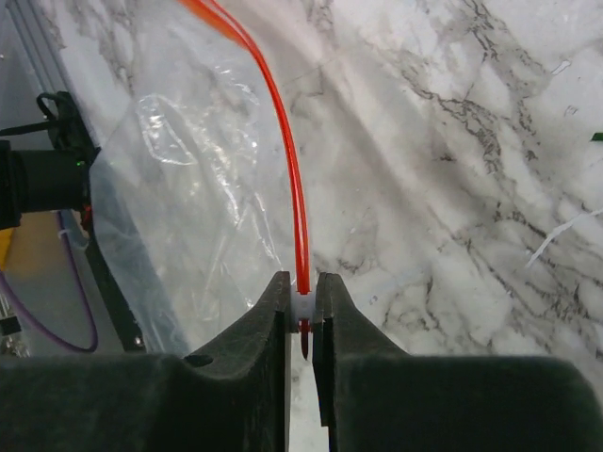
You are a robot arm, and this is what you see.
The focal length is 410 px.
far object the point at <199, 160> vs the point at <144, 300>: The point at <144, 300>.
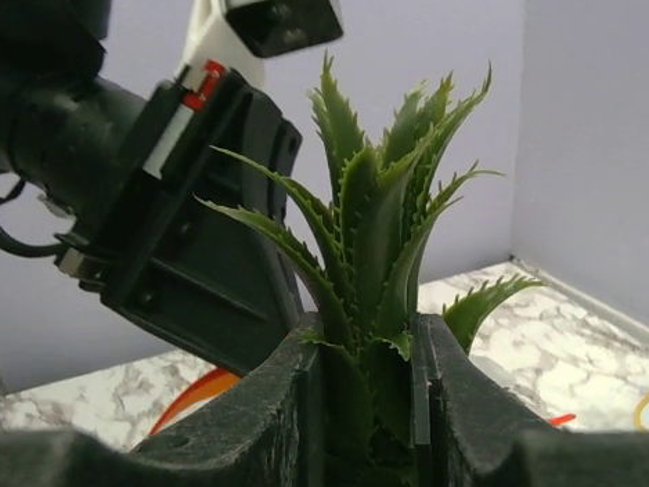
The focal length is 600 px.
far object the point at <212, 303> vs the point at <42, 197>: The point at <42, 197>.
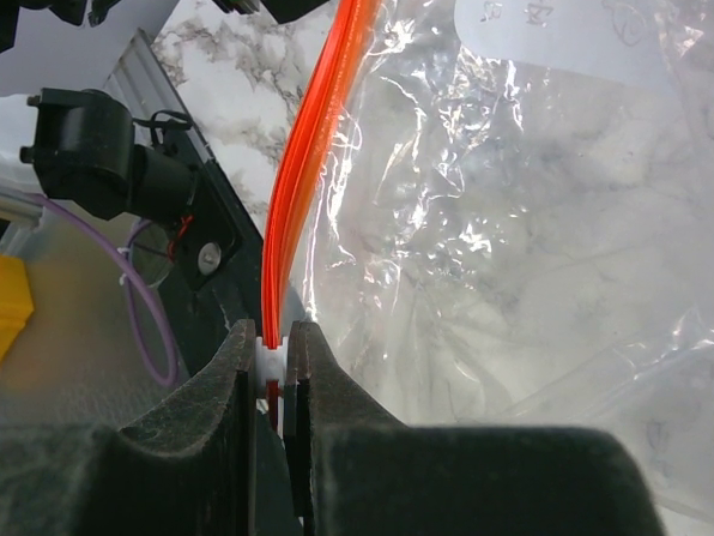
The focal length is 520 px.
far object the point at <309, 62> vs the point at <502, 61>: The point at <309, 62>.
